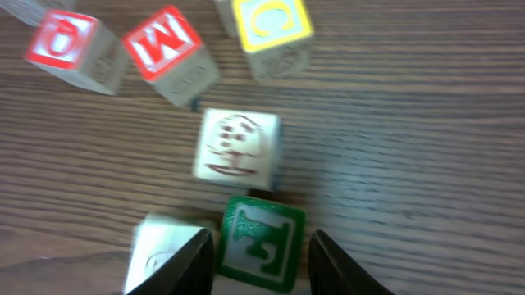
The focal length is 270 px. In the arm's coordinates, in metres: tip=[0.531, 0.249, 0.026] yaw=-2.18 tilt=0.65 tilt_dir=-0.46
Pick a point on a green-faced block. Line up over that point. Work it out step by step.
Green-faced block: pixel (263, 224)
Spot straight below the gripper: (260, 243)
Error right in the image ≈ 0.001 m
Error up in the image ≈ 0.007 m
Image right, in the arm's axes = (cos(yaw), sin(yaw)) = (cos(-2.18), sin(-2.18)) = (-0.572, -0.820)
Image up, in the arm's axes = (-sin(yaw), cos(yaw)) = (0.820, -0.572)
Move = error right × image right + error up × image up = 0.001 × (-0.572, -0.820) + 0.007 × (0.820, -0.572) = (0.005, -0.005) m
Goal = tip + move = (0.531, 0.249) + (0.005, -0.005) = (0.536, 0.244) m
Length of the move = √(0.005² + (-0.005)²) = 0.007 m
Lined up before moving (within 0.02 m)? 0.007 < 0.02, so yes
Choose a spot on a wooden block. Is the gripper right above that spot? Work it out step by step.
Wooden block: pixel (75, 49)
Spot straight below the gripper: (260, 243)
Error right in the image ≈ -0.090 m
Error up in the image ≈ 0.085 m
Image right, in the arm's axes = (cos(yaw), sin(yaw)) = (cos(-2.18), sin(-2.18)) = (-0.572, -0.820)
Image up, in the arm's axes = (-sin(yaw), cos(yaw)) = (0.820, -0.572)
Move = error right × image right + error up × image up = -0.090 × (-0.572, -0.820) + 0.085 × (0.820, -0.572) = (0.121, 0.025) m
Goal = tip + move = (0.531, 0.249) + (0.121, 0.025) = (0.652, 0.274) m
Length of the move = √(0.121² + 0.025²) = 0.124 m
Lined up (within 0.02 m)? 0.124 ≥ 0.02, so no
